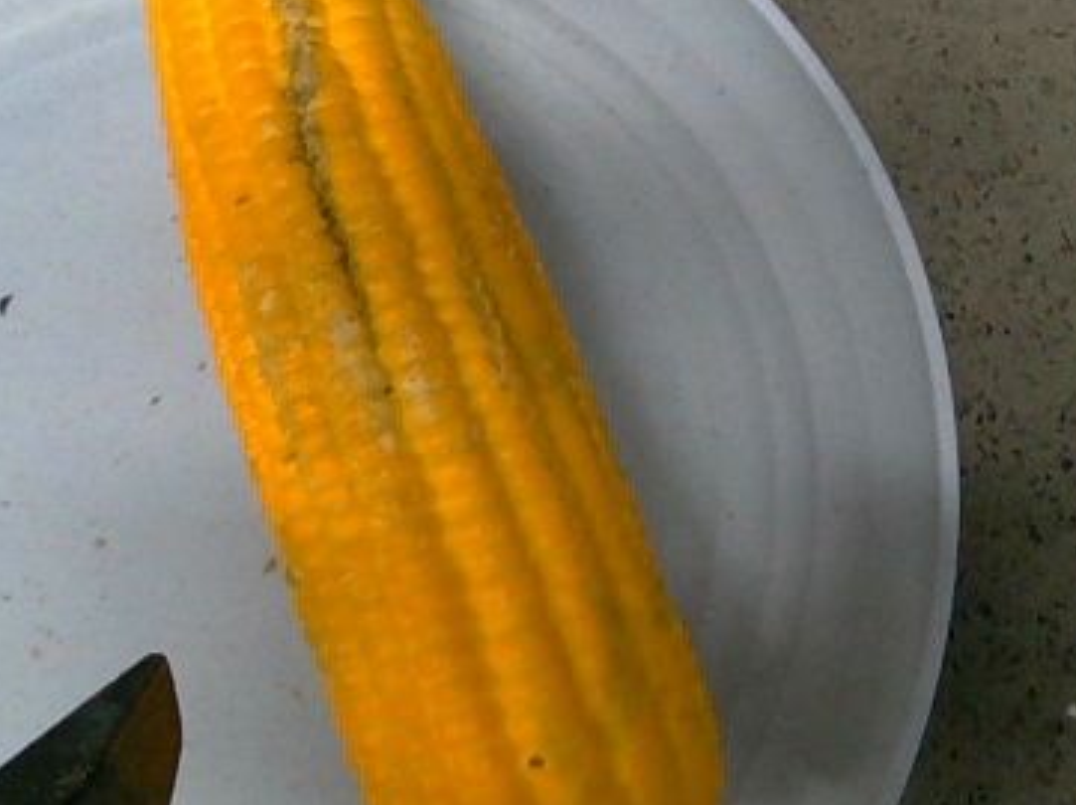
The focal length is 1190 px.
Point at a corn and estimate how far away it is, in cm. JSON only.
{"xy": [415, 377], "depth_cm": 14.5}
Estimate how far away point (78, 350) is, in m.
0.196
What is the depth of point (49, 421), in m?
0.194
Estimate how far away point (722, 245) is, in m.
0.193
